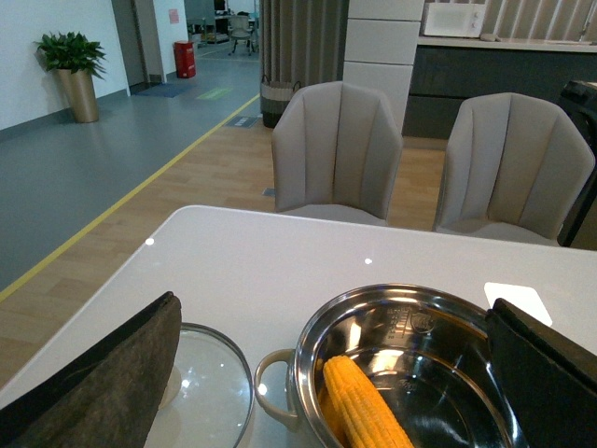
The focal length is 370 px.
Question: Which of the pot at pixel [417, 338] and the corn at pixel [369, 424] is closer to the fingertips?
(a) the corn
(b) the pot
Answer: a

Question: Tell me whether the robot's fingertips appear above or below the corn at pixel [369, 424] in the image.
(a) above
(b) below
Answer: a

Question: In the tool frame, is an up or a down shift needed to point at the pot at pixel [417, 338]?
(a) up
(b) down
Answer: b

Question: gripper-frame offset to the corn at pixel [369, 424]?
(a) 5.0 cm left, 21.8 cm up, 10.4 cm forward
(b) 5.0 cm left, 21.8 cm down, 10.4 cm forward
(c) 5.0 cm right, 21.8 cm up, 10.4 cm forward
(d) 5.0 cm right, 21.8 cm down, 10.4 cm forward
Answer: d

